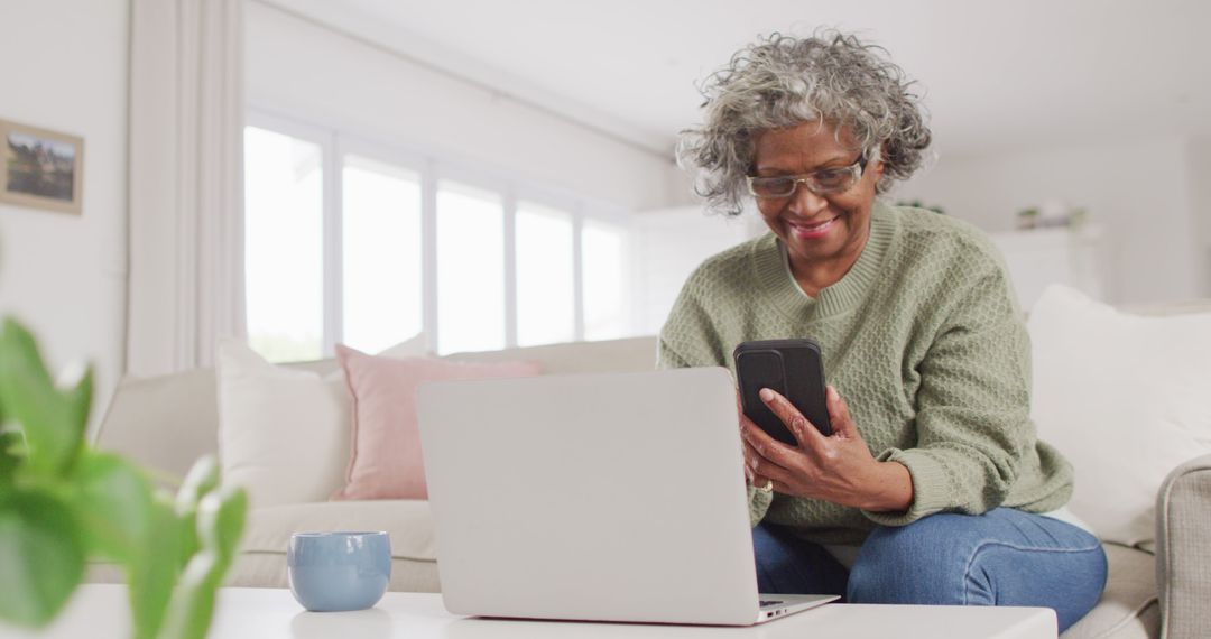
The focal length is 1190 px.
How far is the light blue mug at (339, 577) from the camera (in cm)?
122.0
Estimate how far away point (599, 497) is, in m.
1.022
